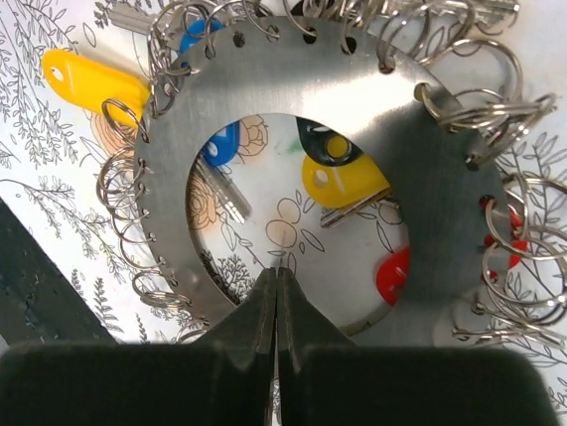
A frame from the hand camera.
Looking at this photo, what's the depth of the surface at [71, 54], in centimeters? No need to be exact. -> Roughly 15 cm
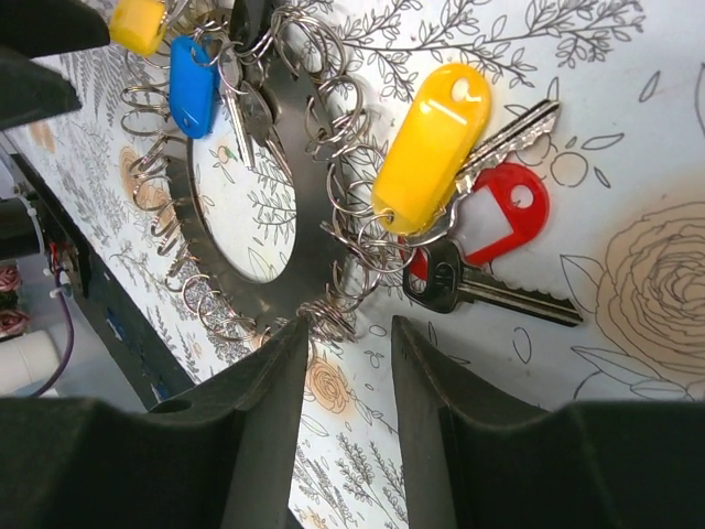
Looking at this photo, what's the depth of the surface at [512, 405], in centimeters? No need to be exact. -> Roughly 7 cm
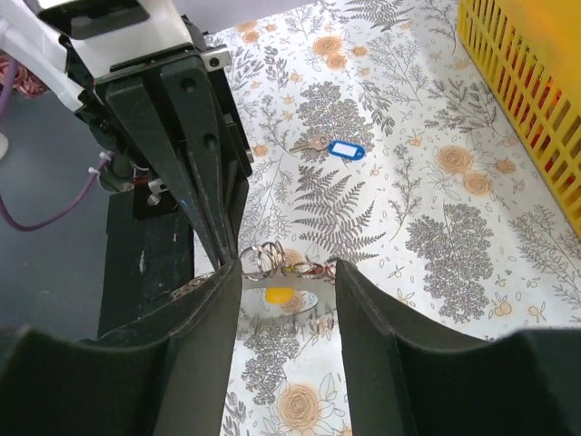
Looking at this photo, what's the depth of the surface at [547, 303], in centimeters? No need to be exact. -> Roughly 34 cm
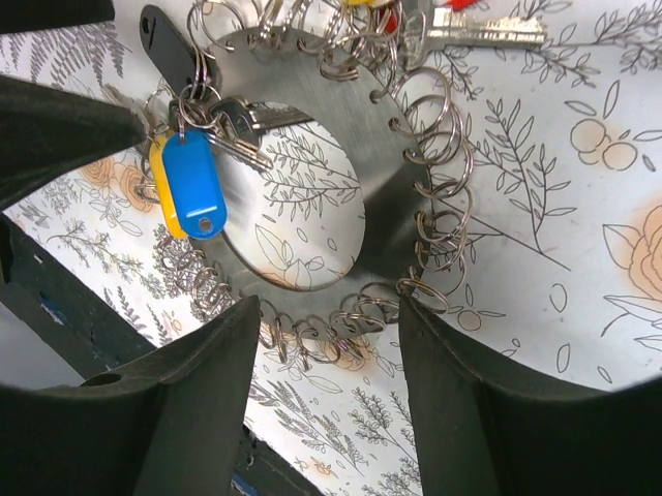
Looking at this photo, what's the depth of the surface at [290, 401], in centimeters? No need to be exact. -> Roughly 24 cm
